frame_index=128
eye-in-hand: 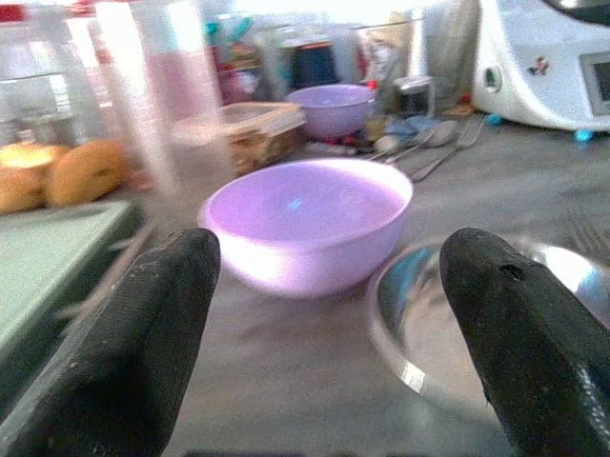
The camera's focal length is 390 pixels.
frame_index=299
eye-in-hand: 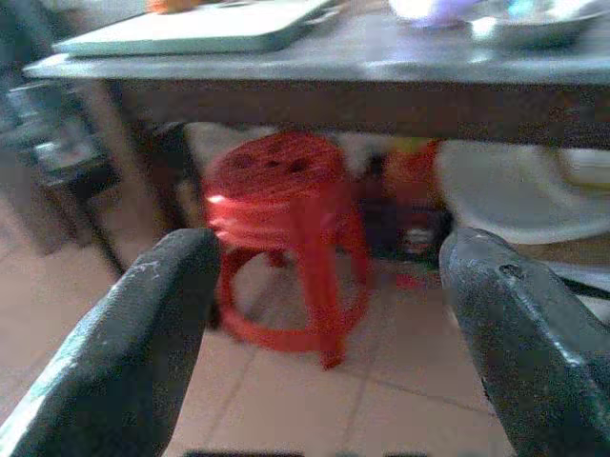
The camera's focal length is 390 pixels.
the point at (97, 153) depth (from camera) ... 982 millimetres
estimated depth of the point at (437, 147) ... 998 millimetres
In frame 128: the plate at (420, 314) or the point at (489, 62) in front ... the plate at (420, 314)
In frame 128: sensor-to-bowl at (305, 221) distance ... 299 millimetres
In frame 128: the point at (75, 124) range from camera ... 596 millimetres
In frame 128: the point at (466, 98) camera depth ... 680 millimetres
